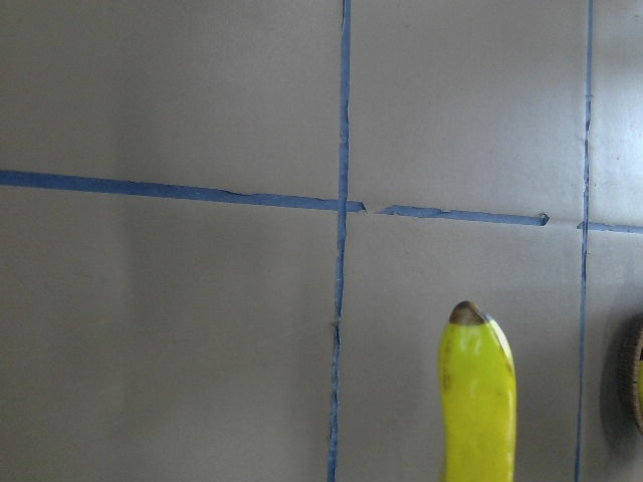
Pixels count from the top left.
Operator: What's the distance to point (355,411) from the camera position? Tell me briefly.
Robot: 0.441 m, roughly.
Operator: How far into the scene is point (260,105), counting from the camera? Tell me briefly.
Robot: About 0.390 m from the camera.
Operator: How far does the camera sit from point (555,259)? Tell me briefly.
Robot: Its depth is about 0.598 m.
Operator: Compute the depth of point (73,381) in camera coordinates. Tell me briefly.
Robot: I'd estimate 0.321 m.
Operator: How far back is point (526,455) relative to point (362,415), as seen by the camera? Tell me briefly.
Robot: That's about 0.127 m.
